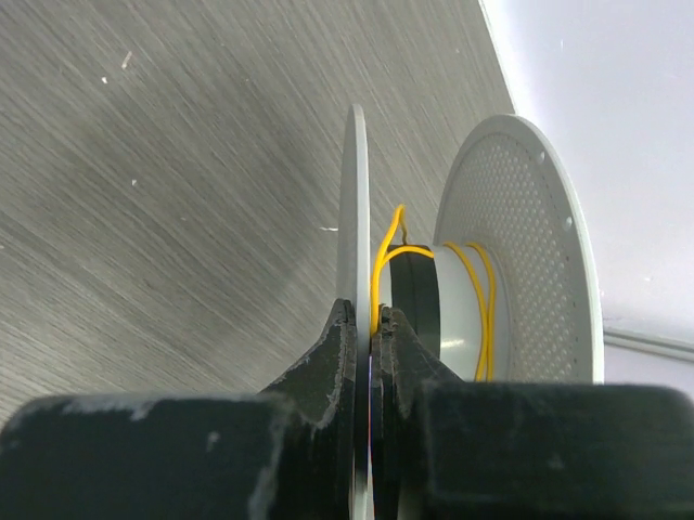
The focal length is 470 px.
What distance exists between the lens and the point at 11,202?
0.241 m

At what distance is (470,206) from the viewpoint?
0.728ft

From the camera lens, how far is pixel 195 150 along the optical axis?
0.303m

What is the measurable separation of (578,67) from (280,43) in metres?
0.387

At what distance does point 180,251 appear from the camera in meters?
0.304

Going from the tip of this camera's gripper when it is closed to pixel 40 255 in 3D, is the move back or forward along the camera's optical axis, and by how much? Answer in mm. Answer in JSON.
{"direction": "forward", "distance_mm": 103}

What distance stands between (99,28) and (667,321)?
0.927m

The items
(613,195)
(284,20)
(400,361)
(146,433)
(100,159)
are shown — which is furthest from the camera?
(613,195)

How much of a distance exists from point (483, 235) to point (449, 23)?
363 millimetres

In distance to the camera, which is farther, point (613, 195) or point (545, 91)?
point (613, 195)

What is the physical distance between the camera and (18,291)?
24.7 cm

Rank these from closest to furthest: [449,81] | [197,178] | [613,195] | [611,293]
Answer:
[197,178] < [449,81] < [613,195] < [611,293]

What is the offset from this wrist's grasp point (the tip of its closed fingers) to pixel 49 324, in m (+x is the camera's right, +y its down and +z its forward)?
(-0.165, 0.015, 0.109)

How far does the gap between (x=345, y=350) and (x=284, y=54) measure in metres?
0.293

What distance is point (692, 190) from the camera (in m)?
0.578

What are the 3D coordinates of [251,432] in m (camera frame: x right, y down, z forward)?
(-0.007, 0.012, 0.034)

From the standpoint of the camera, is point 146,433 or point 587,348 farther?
point 587,348

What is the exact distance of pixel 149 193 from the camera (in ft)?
0.938

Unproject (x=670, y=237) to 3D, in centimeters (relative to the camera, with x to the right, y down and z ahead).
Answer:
(48.0, -3.3, 65.5)

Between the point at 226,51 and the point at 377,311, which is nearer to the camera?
the point at 377,311

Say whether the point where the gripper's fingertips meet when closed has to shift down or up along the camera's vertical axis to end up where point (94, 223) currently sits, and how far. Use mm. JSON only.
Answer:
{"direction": "up", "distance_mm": 39}

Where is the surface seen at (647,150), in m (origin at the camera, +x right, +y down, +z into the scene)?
(0.386, -0.141, 0.570)

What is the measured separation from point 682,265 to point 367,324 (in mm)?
761

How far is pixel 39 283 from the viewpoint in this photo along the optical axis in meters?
0.253

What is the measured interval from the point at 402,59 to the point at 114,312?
1.061ft

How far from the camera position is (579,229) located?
0.140 m

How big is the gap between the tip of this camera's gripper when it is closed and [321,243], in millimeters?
240
